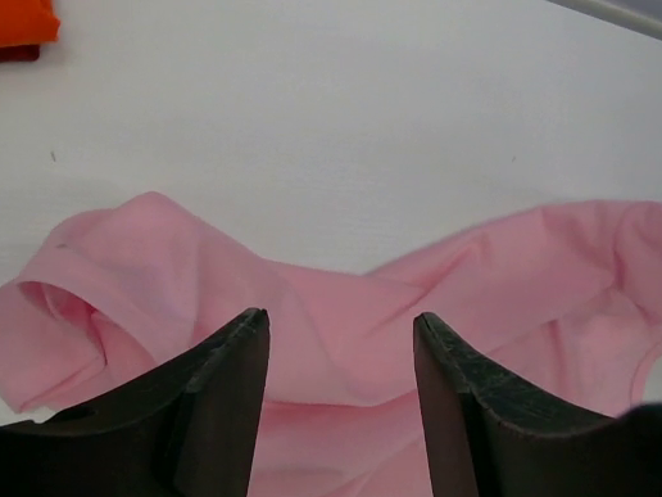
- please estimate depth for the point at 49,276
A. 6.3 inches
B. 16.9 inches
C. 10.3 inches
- C
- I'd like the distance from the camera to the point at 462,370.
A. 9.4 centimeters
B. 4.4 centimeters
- A
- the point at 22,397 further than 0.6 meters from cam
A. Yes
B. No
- B
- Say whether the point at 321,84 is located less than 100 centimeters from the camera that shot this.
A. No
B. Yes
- B
